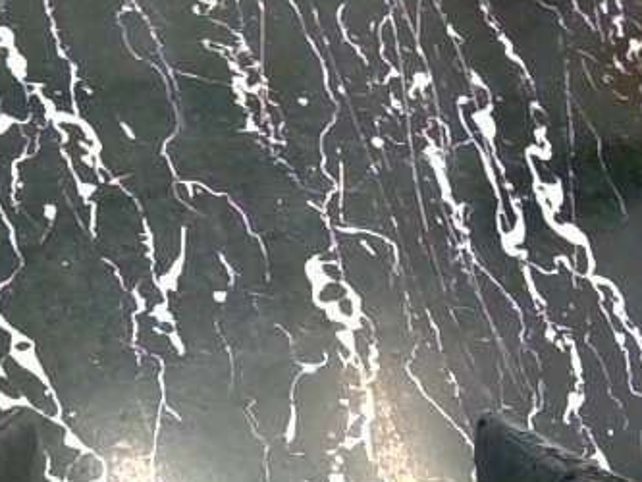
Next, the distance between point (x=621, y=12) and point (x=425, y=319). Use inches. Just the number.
11.6
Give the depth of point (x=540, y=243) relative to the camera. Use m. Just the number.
0.468
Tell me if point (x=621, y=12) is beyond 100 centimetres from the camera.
No
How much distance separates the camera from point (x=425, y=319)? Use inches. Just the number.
16.4
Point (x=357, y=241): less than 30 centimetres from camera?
No
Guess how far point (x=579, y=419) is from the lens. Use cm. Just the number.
43.8
